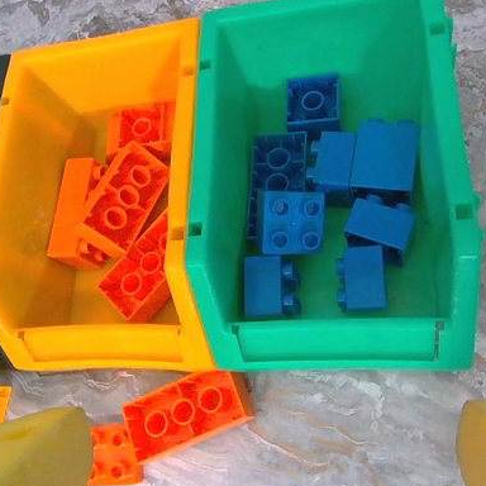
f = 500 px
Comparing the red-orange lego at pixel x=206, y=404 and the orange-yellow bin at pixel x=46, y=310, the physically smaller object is the red-orange lego.
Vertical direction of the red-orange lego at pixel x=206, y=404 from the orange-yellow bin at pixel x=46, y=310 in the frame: down
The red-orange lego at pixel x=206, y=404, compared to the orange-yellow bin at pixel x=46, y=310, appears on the right side in the image.
